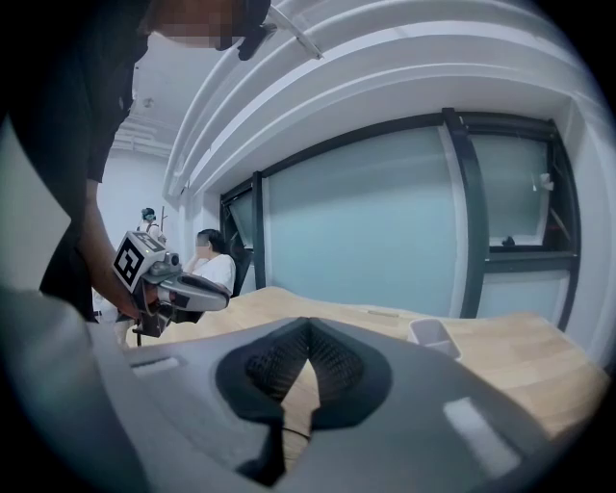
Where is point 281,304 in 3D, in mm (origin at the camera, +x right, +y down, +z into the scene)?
(-133, 278, 661)

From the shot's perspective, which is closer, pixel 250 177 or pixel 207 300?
pixel 207 300

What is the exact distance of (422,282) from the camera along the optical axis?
744mm

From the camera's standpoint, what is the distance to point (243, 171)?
54.77 inches

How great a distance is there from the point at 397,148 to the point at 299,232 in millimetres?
969

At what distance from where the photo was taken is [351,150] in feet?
3.080

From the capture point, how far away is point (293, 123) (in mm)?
800

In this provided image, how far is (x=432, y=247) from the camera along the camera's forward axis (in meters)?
0.705

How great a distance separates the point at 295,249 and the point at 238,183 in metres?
1.195

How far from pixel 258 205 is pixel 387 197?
1.210 metres

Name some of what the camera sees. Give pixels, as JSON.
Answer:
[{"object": "frame wire", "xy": [295, 429]}]

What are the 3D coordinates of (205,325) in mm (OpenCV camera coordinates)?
(-390, 299, 438)

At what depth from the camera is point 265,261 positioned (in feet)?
4.953

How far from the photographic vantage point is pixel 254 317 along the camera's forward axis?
539 millimetres

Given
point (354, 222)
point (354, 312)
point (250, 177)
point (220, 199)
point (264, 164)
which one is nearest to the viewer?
point (354, 312)

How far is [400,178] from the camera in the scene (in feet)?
2.555

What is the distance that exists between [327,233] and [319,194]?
12.54 inches

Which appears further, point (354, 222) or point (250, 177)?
point (250, 177)
